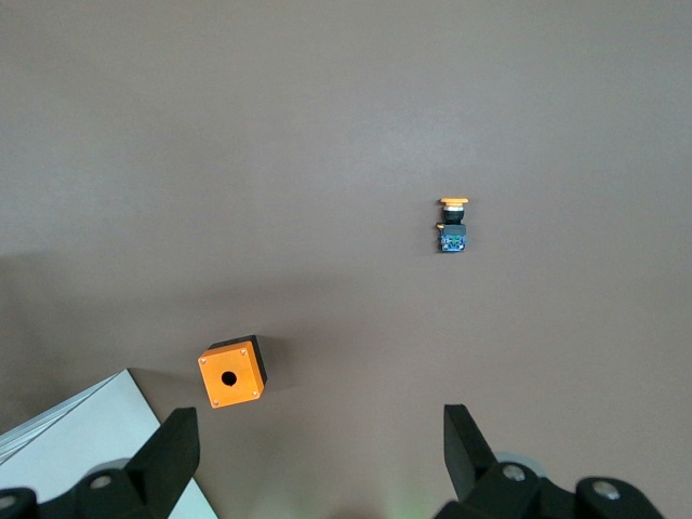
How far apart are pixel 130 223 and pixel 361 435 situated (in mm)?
487

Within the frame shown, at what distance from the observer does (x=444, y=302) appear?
25.24 inches

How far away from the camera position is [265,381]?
63.8cm

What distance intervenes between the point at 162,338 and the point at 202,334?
0.063 m

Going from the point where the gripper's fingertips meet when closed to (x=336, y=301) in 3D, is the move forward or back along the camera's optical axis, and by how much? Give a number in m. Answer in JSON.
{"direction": "forward", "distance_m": 0.477}

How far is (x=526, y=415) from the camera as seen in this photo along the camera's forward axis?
0.668 m

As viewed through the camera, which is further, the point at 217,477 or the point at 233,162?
the point at 217,477

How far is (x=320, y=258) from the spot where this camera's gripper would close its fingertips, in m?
0.474

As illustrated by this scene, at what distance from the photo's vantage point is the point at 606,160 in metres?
0.611

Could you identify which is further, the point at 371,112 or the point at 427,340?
the point at 427,340

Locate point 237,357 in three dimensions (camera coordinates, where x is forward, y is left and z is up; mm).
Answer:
(587, 156, -135)

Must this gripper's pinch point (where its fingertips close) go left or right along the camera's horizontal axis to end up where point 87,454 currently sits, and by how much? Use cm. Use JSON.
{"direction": "left", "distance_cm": 30.5}

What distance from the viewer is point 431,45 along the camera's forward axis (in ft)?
1.925

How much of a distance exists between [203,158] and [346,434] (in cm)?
48.1

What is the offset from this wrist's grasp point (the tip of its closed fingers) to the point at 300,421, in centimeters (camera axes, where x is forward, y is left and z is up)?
(50.3, 6.6, -19.6)

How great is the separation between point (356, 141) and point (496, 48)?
237 mm

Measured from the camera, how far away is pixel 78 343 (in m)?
0.647

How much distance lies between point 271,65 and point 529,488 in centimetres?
61.3

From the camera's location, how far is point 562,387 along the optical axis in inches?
26.05

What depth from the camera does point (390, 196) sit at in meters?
0.619

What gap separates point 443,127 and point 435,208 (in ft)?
0.384

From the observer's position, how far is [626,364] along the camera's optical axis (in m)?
0.656

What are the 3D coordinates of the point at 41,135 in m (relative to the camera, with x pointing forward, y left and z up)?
(0.604, 0.447, 0.183)

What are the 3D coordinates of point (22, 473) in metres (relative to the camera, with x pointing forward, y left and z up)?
(0.419, 0.329, -0.214)
